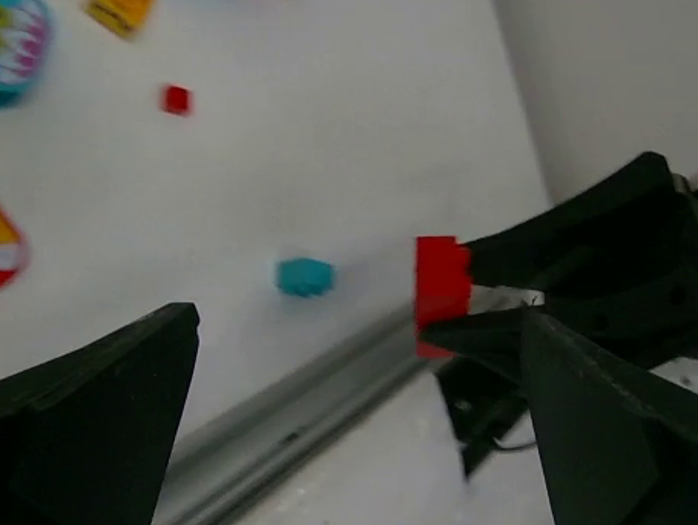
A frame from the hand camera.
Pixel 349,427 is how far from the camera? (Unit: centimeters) 48.8cm.
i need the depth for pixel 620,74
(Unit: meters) 0.735m.
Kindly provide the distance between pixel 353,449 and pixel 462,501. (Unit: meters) 0.164m.
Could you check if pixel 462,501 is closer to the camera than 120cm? Yes.
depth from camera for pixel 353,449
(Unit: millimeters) 479mm.
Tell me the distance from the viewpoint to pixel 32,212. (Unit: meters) 0.344m.
